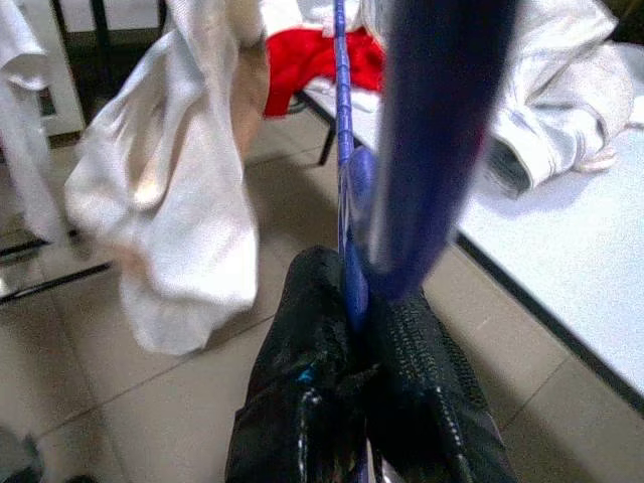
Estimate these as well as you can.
Give the depth of the spot at pixel x=358, y=274 relative to the camera. Give it in mm. Reply in plain English. I'd estimate 72 millimetres.
Give the depth of the spot at pixel x=594, y=283 relative to the camera. Give it in mm. Reply in plain English. I'd estimate 329 millimetres.
Give the depth of the spot at pixel x=525, y=106 relative to the camera. Give it in mm. Reply in plain English. I'd estimate 427 millimetres.
Give the depth of the spot at pixel x=533, y=227 relative to the camera. Give it in mm. Reply in plain English. I'd estimate 360 millimetres.
Give the depth of the spot at pixel x=20, y=202 relative to the camera. Give it in mm. Reply in plain English. I'd estimate 761 millimetres.
Give the depth of the spot at pixel x=370, y=342 relative to the camera. Give it in mm. Reply in plain English. I'd estimate 65 millimetres.
How much distance separates the camera from the spot at pixel x=526, y=31? Give it in mm. Reply in plain English. 456 millimetres from the camera.
